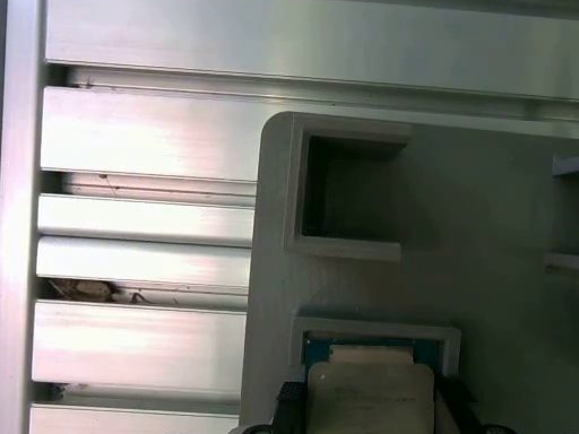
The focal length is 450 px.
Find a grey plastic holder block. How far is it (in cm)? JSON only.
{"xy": [337, 152], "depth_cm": 15.0}
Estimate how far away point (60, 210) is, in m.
0.165
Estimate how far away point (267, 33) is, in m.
0.165
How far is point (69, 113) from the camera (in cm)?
16.4
